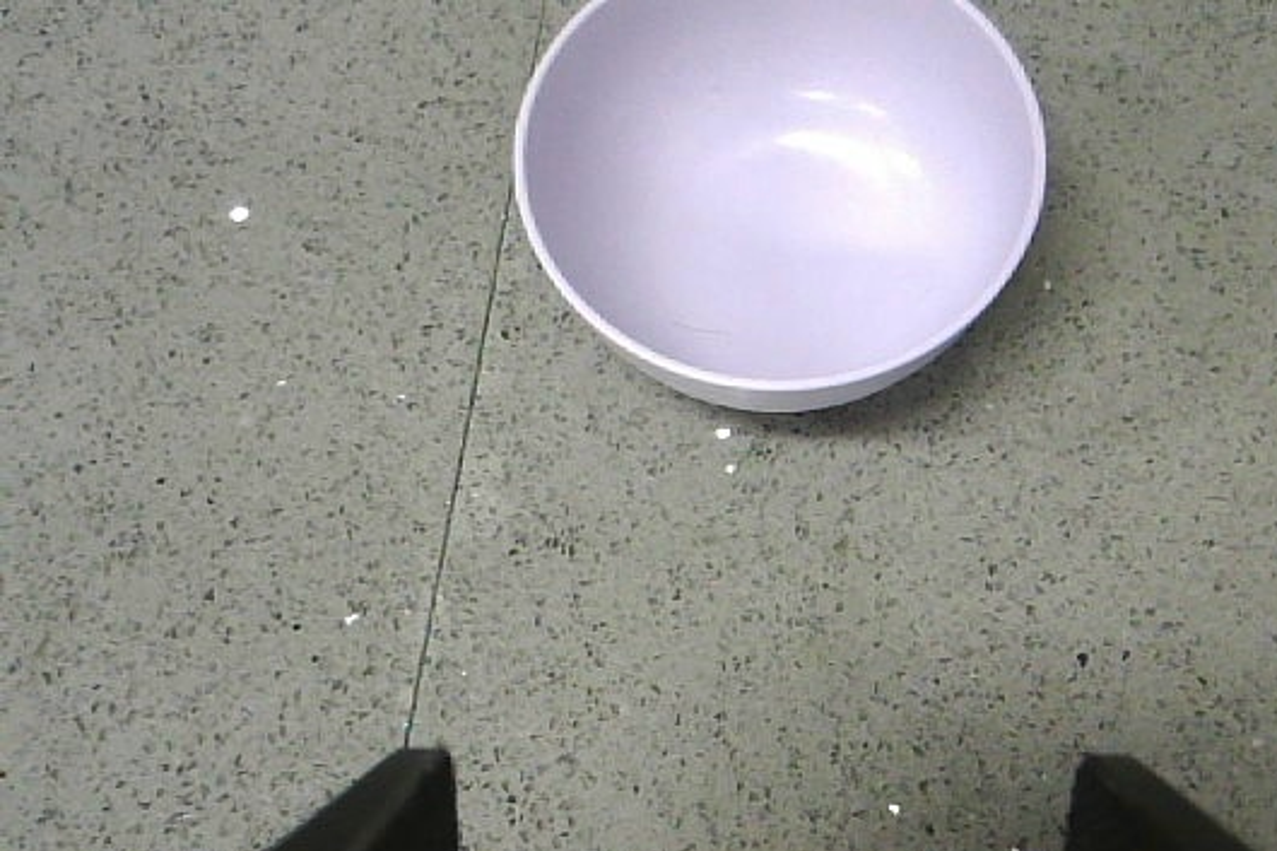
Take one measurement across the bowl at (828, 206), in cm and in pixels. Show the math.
True size ~ 12.8 cm
Edge pixels: (519, 206), (1039, 206)
Size in the image = 1039 - 519 = 520 px
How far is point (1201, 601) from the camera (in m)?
0.324
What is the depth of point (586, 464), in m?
0.337
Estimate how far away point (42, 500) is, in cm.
33.6
